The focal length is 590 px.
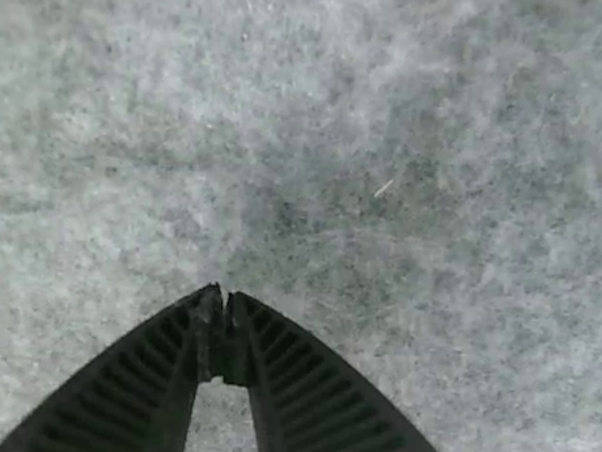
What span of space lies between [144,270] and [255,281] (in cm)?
2.5

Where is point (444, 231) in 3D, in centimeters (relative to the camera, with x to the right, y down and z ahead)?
(3.2, 0.1, 13.4)

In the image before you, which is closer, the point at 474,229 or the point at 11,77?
the point at 11,77

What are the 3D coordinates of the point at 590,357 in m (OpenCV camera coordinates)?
(0.070, 0.032, 0.149)

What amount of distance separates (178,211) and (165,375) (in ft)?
0.124

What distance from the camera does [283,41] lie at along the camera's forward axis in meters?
0.119

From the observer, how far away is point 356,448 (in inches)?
3.39

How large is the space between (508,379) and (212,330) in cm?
7.7

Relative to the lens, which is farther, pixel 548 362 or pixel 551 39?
pixel 548 362

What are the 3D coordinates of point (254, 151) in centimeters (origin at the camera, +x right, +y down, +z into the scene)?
(-1.0, -1.6, 12.4)

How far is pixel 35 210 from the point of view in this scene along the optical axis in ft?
0.399

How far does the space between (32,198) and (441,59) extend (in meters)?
0.090

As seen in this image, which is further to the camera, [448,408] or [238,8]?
[448,408]

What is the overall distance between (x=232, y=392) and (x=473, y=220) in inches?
2.66

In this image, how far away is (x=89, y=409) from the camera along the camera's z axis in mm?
90

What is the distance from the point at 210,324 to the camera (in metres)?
0.113

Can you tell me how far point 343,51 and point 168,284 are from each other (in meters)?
0.063

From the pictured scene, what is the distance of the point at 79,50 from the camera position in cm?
11.5

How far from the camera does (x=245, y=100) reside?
4.78 inches

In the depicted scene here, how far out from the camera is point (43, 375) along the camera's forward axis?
132mm

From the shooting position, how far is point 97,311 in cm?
12.9
